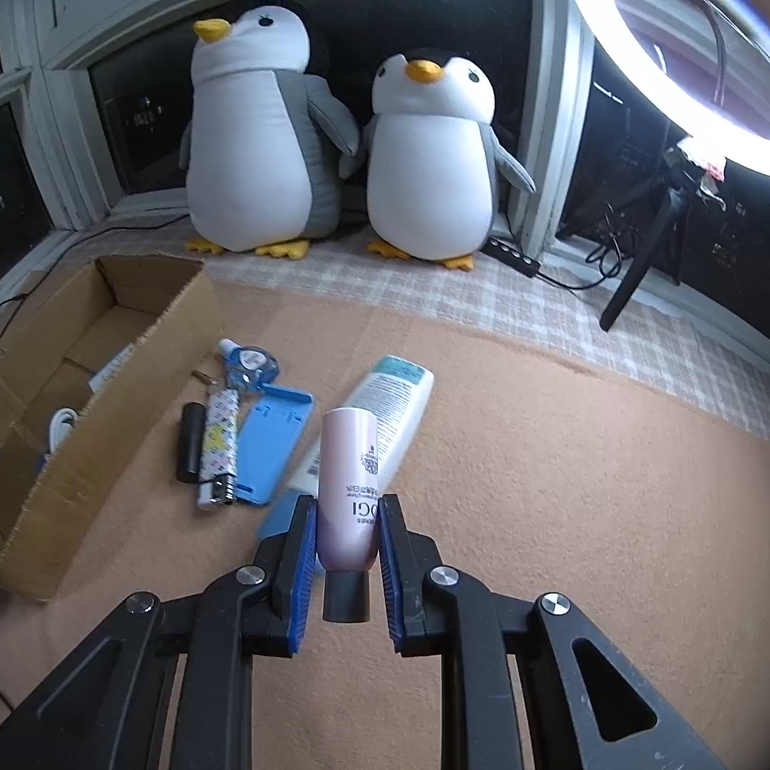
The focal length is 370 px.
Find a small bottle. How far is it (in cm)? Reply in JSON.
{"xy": [250, 367], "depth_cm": 23.8}
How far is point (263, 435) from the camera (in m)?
0.22
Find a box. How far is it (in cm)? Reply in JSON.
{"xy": [50, 362], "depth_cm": 26.3}
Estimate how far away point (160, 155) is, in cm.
42.6
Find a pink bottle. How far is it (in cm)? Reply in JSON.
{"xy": [346, 538], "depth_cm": 10.7}
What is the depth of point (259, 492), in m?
0.20
